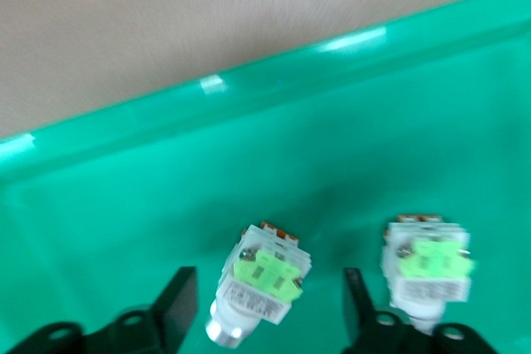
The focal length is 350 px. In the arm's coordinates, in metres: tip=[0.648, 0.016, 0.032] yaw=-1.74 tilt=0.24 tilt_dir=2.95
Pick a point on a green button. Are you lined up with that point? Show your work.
Green button: at (261, 279)
Where the gripper would land: (269, 283)
Offset right in the image ≈ -0.004 m
Offset up in the image ≈ 0.003 m
Image right, in the arm's axes = (cos(yaw), sin(yaw)) = (cos(-1.74), sin(-1.74)) = (-0.168, -0.986)
Image up, in the arm's axes = (-sin(yaw), cos(yaw)) = (0.986, -0.168)
Move = offset right · image right + offset up · image up = -0.004 · (-0.168, -0.986) + 0.003 · (0.986, -0.168) = (0.004, 0.003) m
Goal = tip + move = (0.648, 0.016) + (0.004, 0.003) = (0.652, 0.019) m
Length of the move = √(0.004² + 0.003²) = 0.005 m
Lined up (within 0.02 m)? 0.005 < 0.02, so yes
